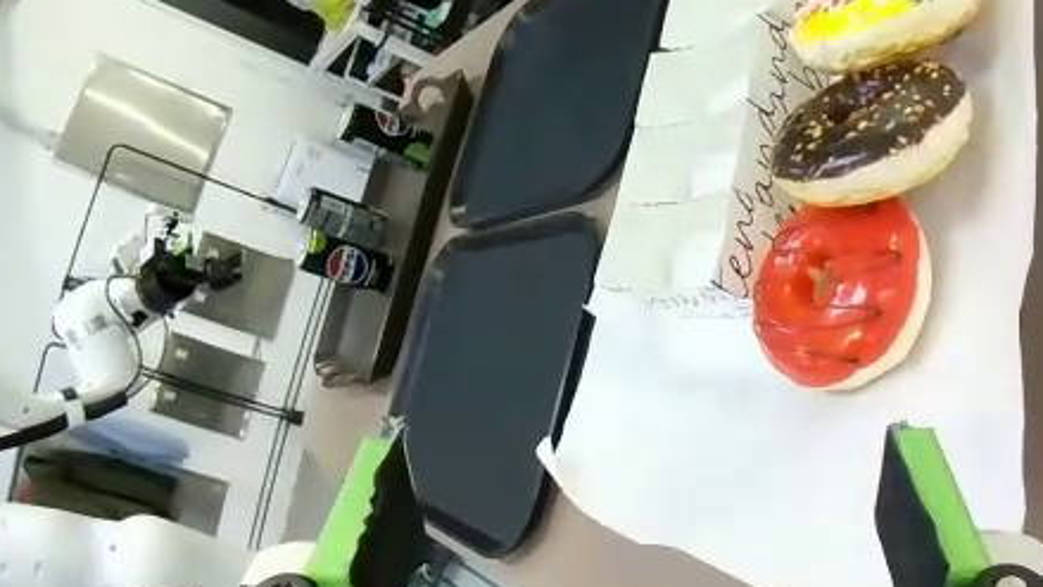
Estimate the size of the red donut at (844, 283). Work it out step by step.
Real size ≈ 8.0 cm
Edges: (833, 209), (851, 389)
Size in the image = sqrt((851 - 833)^2 + (389 - 209)^2) = 181 px
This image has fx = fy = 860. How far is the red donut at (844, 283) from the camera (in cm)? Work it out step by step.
Depth = focal length * real size / size in the image = 860 * 8.0 / 181 = 38.0 cm
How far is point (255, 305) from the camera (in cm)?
411.6
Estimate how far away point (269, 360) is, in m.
4.152
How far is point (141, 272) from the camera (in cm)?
108.2
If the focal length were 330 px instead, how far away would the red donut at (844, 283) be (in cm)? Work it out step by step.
Depth = focal length * real size / size in the image = 330 * 8.0 / 181 = 14.6 cm
